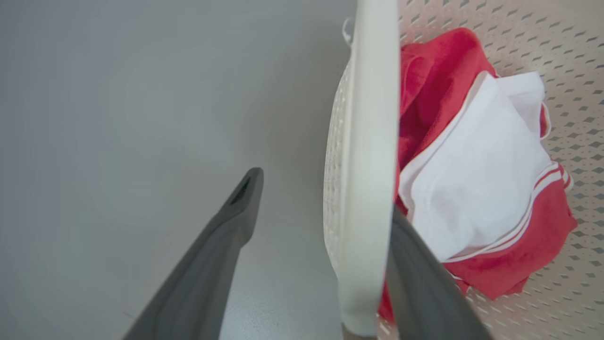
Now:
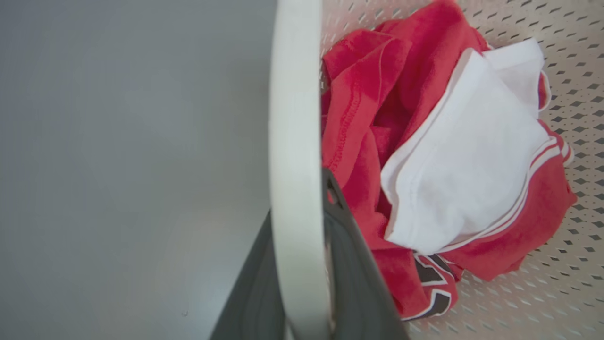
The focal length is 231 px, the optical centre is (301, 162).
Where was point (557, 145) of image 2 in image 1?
[558, 170]
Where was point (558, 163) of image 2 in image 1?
[560, 187]
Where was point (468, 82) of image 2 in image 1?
[482, 101]
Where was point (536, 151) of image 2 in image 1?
[540, 174]
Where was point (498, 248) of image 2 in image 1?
[503, 265]
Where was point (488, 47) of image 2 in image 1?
[496, 75]
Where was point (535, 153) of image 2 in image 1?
[539, 176]
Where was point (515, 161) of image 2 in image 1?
[520, 180]
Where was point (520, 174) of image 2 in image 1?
[525, 194]
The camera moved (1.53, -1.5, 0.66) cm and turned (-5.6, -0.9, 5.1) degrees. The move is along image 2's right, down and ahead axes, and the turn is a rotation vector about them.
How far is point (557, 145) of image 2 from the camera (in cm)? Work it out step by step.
Same point in image 1: (558, 170)
Lens distortion: too large to triangulate
Depth ~ 15.3 cm
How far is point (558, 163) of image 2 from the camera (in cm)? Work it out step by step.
Same point in image 1: (560, 187)
Lens distortion: too large to triangulate
Depth ~ 15.4 cm
